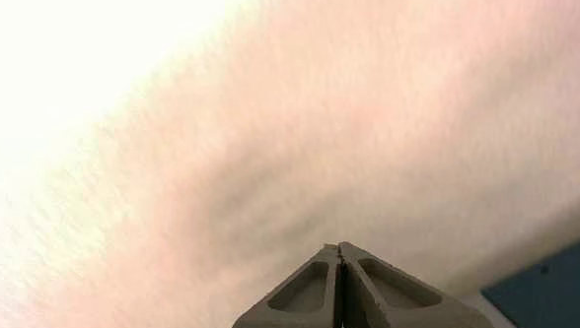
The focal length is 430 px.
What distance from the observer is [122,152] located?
182 mm

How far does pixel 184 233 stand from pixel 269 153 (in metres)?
0.051

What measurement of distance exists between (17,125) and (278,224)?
0.381ft

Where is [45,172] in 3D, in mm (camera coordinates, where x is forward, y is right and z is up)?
(184, -103, -4)

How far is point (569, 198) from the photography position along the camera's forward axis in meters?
0.179

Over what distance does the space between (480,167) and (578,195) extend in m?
0.046

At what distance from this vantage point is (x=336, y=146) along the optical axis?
0.179 metres

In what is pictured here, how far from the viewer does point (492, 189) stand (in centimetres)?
18.0

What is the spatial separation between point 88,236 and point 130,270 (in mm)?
23

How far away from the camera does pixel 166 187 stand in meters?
0.184

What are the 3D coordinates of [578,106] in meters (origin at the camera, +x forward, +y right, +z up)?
(0.175, 0.122, 0.024)

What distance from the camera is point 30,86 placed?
0.592 ft

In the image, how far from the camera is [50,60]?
0.179 m

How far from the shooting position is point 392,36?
174 mm

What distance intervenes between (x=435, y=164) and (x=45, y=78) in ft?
0.542

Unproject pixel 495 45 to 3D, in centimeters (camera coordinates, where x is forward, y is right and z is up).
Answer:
(17.3, 8.5, 4.9)

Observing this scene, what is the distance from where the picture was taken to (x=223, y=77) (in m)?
0.177
